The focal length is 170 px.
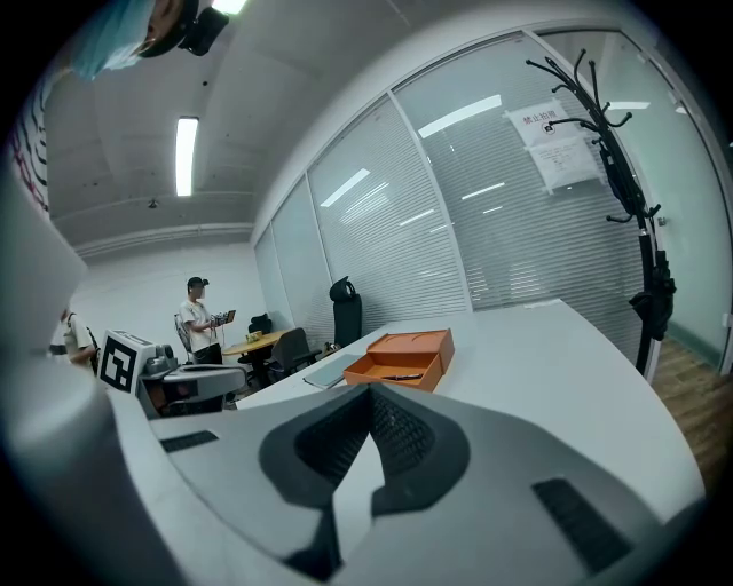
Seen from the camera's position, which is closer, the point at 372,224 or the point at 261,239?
the point at 372,224

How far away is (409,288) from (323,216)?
3.443 ft

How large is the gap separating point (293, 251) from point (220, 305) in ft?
6.583

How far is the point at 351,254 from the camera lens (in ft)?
4.457

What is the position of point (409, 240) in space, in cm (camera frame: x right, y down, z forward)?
(24.8, -34.5, 102.8)

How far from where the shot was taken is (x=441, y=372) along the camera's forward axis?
40.7 centimetres

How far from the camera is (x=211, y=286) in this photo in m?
2.465

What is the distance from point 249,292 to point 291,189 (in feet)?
7.088

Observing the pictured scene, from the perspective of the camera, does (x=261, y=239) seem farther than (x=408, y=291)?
Yes

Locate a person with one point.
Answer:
[196, 316]

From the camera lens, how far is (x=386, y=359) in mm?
523

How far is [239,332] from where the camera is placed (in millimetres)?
2723

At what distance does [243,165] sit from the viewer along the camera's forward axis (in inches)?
85.56

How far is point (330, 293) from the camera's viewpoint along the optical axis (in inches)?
53.66

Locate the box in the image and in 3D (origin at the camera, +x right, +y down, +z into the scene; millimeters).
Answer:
[401,357], at (93, 179, 484)

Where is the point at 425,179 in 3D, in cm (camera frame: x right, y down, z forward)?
(32.8, -68.8, 87.2)

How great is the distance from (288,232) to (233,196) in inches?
77.81

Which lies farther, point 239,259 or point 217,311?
point 239,259

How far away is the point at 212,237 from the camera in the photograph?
2.510 metres
